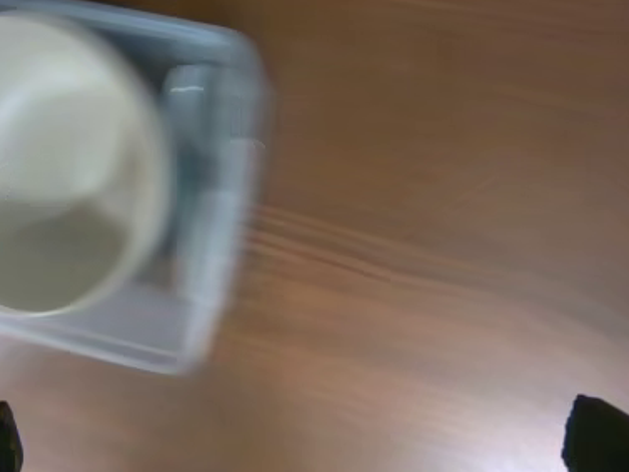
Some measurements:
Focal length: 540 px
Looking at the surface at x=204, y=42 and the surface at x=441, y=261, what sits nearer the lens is the surface at x=204, y=42.
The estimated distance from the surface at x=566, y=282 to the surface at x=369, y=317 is 0.130 m.
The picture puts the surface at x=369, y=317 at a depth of 0.383 m.
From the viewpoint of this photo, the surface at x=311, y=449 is 0.404 m away.
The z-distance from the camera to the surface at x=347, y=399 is 0.395 m.
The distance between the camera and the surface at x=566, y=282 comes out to 0.364 m.
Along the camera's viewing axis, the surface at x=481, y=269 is 0.370 m out.
